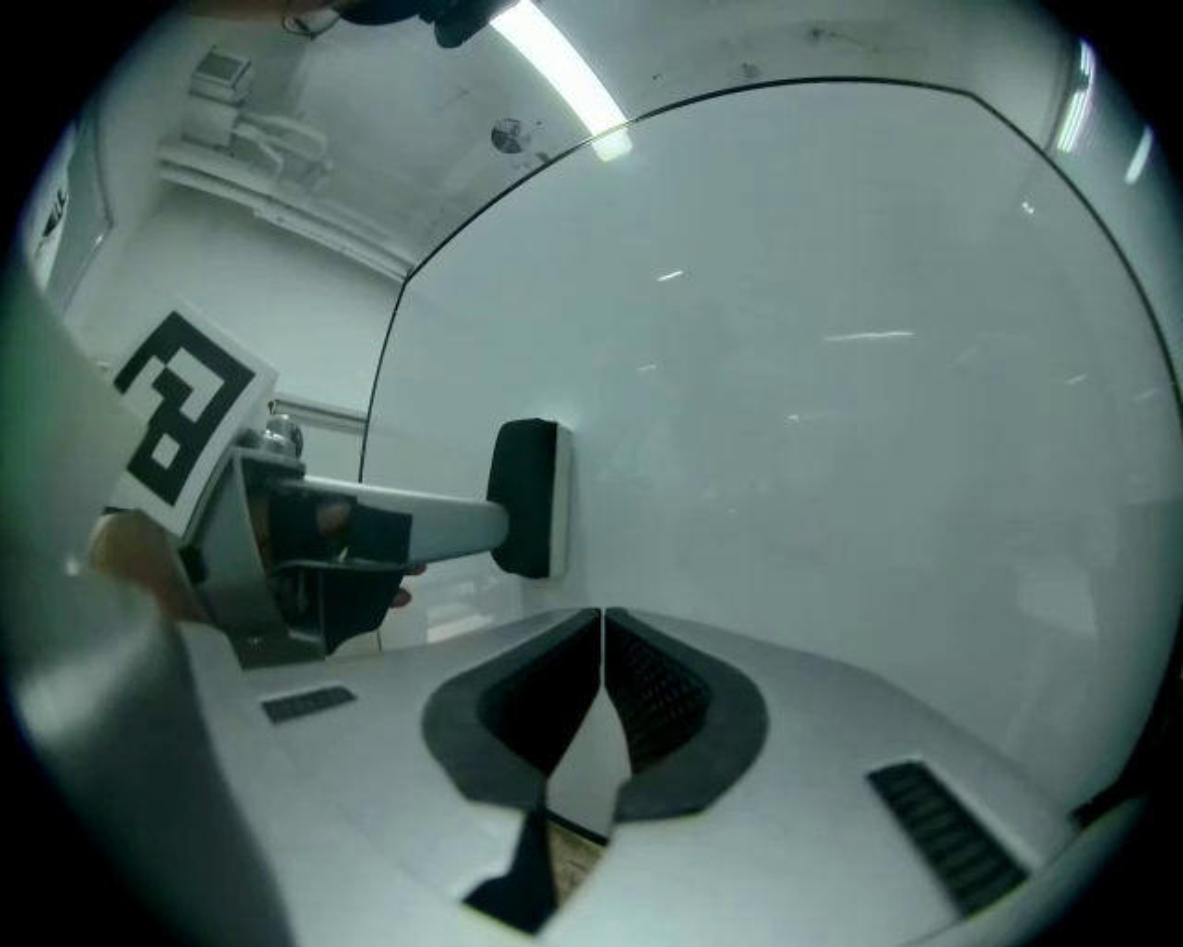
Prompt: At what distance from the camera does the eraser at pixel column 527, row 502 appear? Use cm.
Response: Roughly 17.5 centimetres from the viewpoint.

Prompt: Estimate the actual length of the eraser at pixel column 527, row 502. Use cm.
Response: I'd put the eraser at pixel column 527, row 502 at 10.5 centimetres.

